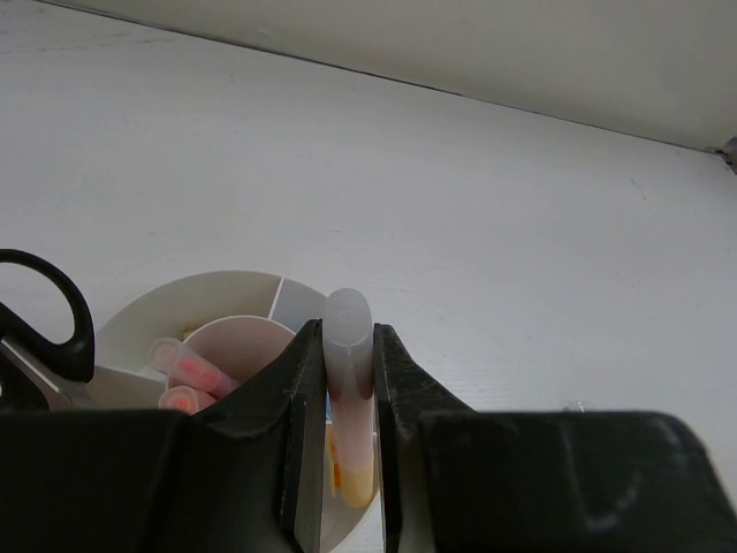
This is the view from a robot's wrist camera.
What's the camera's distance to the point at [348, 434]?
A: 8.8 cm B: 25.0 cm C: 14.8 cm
C
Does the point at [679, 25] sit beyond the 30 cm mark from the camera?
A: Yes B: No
A
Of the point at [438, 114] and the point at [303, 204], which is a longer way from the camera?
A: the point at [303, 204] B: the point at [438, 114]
B
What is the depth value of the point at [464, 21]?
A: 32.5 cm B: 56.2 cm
B
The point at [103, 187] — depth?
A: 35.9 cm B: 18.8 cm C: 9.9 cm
A
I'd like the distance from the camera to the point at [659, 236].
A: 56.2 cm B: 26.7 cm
A
